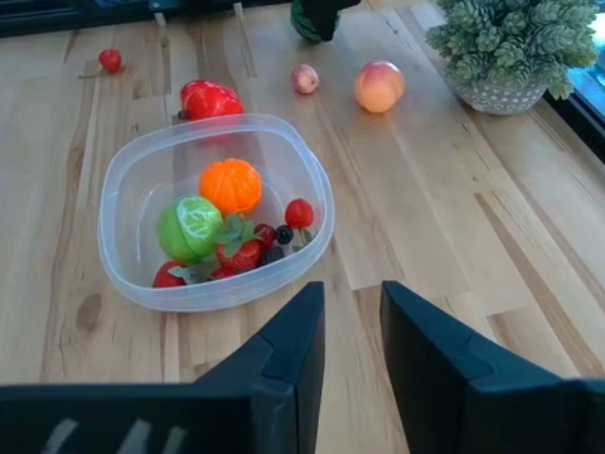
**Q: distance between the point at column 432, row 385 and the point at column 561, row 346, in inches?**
10.8 in

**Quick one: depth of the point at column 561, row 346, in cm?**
28.2 cm

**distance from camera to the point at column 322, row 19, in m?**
0.464 m

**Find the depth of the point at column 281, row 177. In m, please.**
0.383 m

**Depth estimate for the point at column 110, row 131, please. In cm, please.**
44.1 cm

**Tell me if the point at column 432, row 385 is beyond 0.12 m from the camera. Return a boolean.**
false

